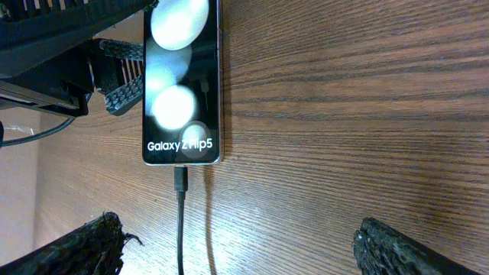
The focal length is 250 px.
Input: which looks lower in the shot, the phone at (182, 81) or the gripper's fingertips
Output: The gripper's fingertips are lower in the shot.
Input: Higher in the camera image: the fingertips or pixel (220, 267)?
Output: In the camera image, the fingertips appear higher than pixel (220, 267).
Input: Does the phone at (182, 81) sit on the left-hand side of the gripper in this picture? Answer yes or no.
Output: yes
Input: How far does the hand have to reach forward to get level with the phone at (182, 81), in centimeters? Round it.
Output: 11 cm ahead.
